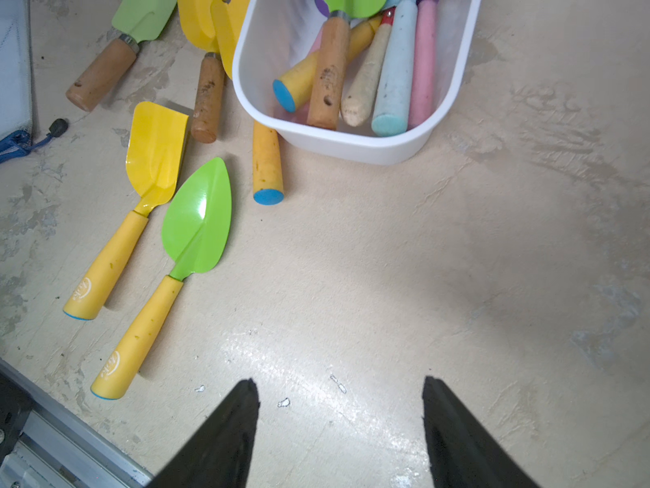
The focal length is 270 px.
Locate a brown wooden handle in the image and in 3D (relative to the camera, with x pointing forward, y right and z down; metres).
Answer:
[328, 64], at (0.216, 0.003, -0.132)

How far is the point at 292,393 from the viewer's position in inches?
9.36

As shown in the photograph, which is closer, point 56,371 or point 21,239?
point 56,371

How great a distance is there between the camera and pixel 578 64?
0.22m

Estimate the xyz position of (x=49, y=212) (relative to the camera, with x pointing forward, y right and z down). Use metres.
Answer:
(0.325, -0.312, -0.033)

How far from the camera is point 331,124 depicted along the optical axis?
0.699 feet

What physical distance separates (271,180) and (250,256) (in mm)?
72

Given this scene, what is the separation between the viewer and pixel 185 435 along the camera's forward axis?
256 mm

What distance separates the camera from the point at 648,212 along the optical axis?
0.19 meters

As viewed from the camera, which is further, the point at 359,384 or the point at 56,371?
the point at 56,371

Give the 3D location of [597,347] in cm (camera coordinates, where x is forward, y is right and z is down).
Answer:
(19.0, 19.9, 7.0)

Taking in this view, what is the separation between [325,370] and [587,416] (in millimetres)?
192

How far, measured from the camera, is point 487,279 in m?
0.21

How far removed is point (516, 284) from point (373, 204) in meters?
0.13

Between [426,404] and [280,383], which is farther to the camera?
[280,383]

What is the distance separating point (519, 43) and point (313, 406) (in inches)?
13.41

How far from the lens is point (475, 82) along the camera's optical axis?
0.767 feet

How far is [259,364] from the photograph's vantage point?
0.813ft
